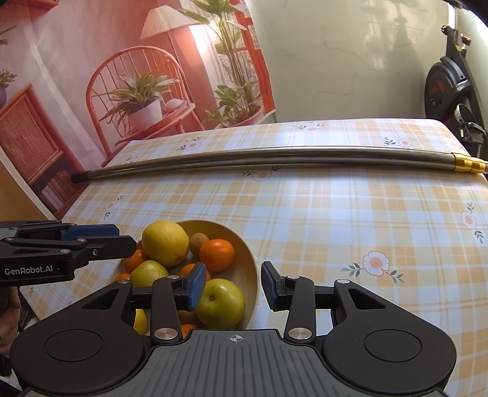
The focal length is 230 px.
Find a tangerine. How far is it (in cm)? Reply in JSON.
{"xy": [217, 253], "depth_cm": 23.8}
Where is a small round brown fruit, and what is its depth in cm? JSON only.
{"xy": [199, 239], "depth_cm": 26.3}
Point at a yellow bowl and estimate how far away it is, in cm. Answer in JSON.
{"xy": [243, 273], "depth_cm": 23.2}
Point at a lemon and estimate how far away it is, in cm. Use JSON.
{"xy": [165, 240], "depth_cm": 24.6}
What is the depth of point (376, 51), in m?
0.840
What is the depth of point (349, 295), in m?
0.074
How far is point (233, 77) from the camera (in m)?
0.951
